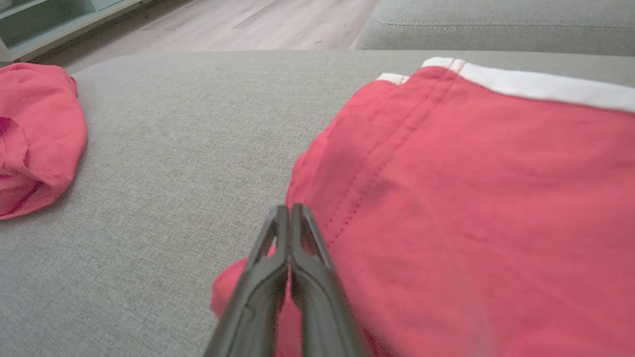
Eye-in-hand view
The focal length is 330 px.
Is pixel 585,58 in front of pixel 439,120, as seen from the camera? no
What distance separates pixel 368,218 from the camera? approx. 120 millimeters
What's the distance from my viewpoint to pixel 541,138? approx. 142 millimeters
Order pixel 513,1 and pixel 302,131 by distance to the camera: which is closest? pixel 302,131
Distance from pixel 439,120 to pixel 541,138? approx. 40 millimeters
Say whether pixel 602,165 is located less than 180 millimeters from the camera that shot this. yes
